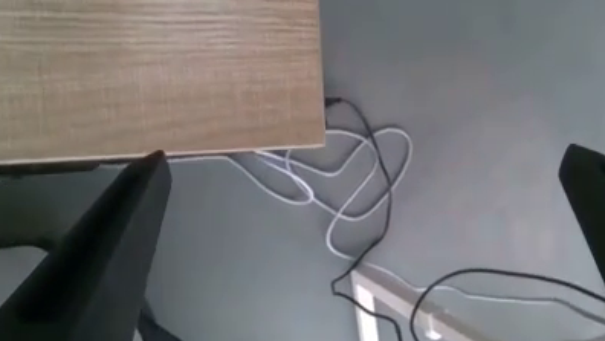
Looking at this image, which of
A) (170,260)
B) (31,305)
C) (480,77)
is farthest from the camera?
(480,77)

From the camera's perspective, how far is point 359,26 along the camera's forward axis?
3.801 feet

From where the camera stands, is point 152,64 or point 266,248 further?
point 266,248

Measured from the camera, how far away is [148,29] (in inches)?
11.71

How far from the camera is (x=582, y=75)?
1.329 meters

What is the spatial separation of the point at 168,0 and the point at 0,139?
0.398 feet

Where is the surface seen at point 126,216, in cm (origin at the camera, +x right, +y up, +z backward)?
(-3.5, -0.9, -10.1)

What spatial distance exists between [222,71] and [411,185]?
93.3cm

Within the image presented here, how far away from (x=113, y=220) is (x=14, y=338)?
3.0cm

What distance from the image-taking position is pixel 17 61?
0.279 m

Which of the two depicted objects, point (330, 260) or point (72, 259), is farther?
point (330, 260)

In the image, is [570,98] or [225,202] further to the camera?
[570,98]

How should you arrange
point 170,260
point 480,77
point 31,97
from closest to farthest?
point 31,97 → point 170,260 → point 480,77

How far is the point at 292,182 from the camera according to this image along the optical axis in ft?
3.602

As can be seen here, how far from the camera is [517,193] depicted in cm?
126.5

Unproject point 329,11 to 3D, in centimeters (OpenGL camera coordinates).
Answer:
(6.3, 36.0, -114.0)

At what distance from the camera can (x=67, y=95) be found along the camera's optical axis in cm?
28.5

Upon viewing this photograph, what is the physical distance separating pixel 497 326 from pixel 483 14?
0.803 meters

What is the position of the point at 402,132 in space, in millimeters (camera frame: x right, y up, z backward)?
(240, 91, -1179)

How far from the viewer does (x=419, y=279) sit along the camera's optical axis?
1185 millimetres

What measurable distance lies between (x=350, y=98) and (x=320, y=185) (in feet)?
0.699

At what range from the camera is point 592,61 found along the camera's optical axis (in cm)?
133.9

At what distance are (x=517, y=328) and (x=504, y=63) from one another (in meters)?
0.693
